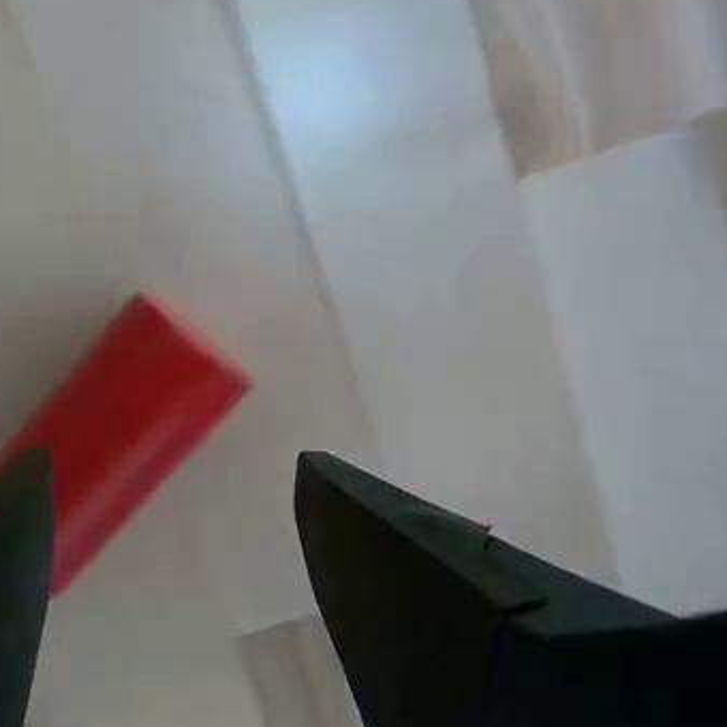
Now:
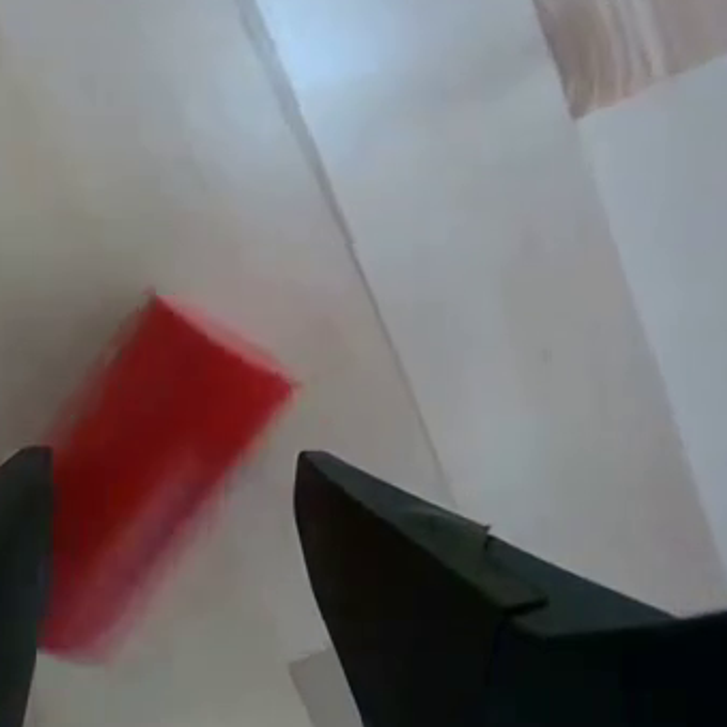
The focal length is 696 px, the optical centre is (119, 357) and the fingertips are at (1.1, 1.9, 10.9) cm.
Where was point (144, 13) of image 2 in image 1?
[156, 51]
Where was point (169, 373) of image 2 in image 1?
[147, 366]
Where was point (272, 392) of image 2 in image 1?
[231, 390]
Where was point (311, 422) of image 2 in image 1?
[261, 416]
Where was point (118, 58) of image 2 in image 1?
[130, 87]
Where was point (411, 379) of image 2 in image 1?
[357, 386]
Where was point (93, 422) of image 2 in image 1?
[76, 405]
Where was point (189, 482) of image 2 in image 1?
[153, 463]
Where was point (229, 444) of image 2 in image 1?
[188, 426]
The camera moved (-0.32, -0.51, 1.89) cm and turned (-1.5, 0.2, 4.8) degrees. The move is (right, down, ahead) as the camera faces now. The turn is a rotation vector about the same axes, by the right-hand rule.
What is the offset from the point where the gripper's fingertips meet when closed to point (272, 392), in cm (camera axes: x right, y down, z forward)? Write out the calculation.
In image 1: (231, 390)
Lens distortion: small
With the camera's turn undone = (231, 390) rotated by (1.5, -0.2, -4.8) degrees = (230, 362)
Shift in x = 230 - 272 = -42 px
Pixels from centre = 230 - 119 = 111 px
Depth = (focal length · move right - pixels from centre · move ahead) / shift = (696 · (-0.32) - 111 · 1.89) / (-42) = (-222.72 - 209.79) / (-42) = -432.51 / (-42) = 10.3 cm
Right of the camera = (x - centre x) · depth / focal length = (272 - 119) · 10.3 / 696 = 2.3 cm
Down from the camera = (y - centre y) · depth / focal length = (392 - 357) · 10.3 / 696 = 0.5 cm
From the fingertips = (right, down, depth) - fingertips = (2.3, 0.5, 10.3) - (1.1, 1.9, 10.9) = (1.2, -1.4, -0.6) cm
Between the fingers? maybe
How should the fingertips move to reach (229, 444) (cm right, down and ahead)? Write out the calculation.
In image 1: (188, 426)
Lens distortion: small
With the camera's turn undone = (188, 426) rotated by (1.5, -0.2, -4.8) degrees = (190, 402)
Shift in y = 402 - 444 = -42 px
Pixels from centre = 402 - 357 = 45 px
Depth = (focal length · move down - pixels from centre · move ahead) / shift = (696 · (-0.51) - 45 · 1.89) / (-42) = (-354.96 - 85.05) / (-42) = -440.01 / (-42) = 10.5 cm
Right of the camera = (x - centre x) · depth / focal length = (229 - 119) · 10.5 / 696 = 1.7 cm
Down from the camera = (y - centre y) · depth / focal length = (444 - 357) · 10.5 / 696 = 1.3 cm
From the fingertips = (right, down, depth) - fingertips = (1.7, 1.3, 10.5) - (1.1, 1.9, 10.9) = (0.6, -0.6, -0.4) cm
Between the fingers? yes
